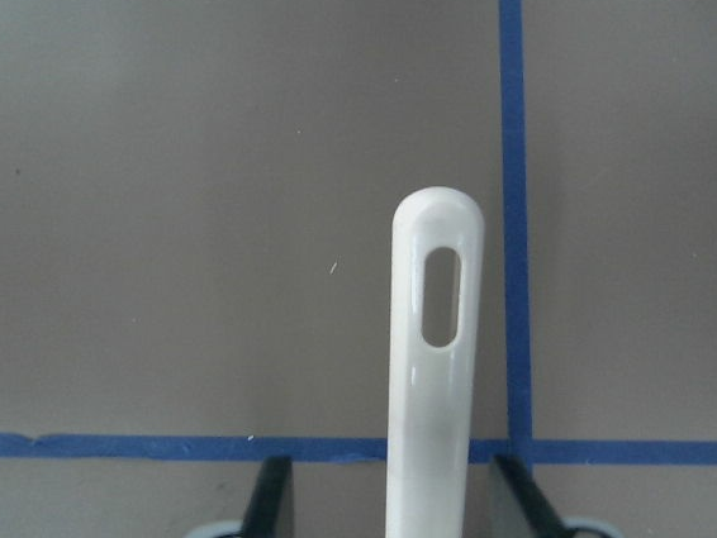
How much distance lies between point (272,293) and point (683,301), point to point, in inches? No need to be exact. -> 7 inches
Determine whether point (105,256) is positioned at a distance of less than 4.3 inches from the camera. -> no
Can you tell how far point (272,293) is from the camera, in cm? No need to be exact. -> 24 centimeters
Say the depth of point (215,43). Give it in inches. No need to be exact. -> 10 inches
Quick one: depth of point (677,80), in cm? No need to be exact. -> 26 centimeters
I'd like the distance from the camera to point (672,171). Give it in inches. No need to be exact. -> 10 inches
